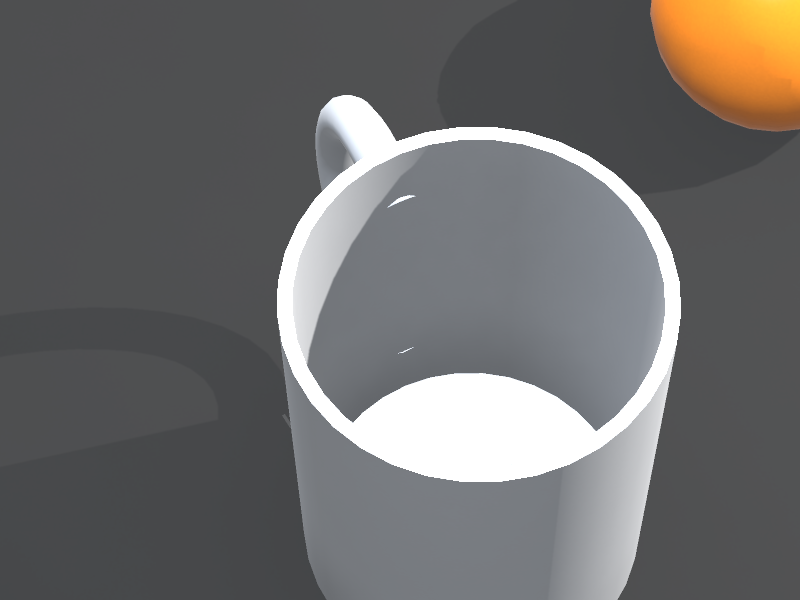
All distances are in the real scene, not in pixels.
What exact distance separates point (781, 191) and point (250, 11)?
0.146 meters

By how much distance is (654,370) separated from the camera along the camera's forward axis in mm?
452

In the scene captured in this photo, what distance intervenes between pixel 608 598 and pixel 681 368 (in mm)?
68

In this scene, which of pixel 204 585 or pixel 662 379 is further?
pixel 204 585

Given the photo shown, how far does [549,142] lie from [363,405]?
0.109 m

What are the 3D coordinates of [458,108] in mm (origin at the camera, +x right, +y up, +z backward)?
(15, 49, -609)

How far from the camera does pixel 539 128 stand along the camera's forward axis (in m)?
0.606

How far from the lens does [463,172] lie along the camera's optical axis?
48.8 cm

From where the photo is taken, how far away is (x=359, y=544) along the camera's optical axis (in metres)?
0.490

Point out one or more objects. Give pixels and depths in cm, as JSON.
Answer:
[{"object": "mug", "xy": [472, 364], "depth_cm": 56.5}]

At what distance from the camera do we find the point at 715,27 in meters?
0.565

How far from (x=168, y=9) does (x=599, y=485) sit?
0.726 ft

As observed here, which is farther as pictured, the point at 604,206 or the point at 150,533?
the point at 150,533

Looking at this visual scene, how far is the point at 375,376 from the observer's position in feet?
1.816

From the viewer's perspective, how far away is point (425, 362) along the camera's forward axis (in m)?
0.561

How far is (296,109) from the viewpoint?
0.610m

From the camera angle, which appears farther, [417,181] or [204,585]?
[204,585]

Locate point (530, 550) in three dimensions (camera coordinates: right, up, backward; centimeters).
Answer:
(2.6, -5.0, -47.4)
